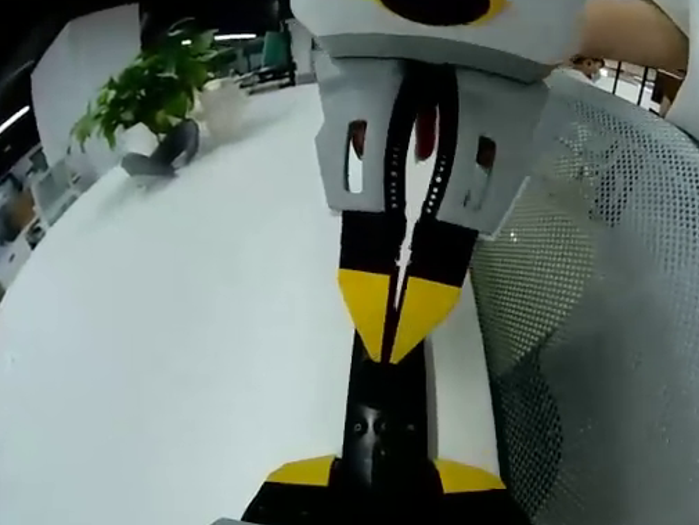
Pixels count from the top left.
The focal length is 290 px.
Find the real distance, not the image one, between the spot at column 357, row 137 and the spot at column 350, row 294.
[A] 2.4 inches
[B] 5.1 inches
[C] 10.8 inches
A
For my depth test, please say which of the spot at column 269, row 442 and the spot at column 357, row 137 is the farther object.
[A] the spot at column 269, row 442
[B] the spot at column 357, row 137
A
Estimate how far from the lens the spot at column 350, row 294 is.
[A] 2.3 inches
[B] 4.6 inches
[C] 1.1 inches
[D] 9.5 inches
B
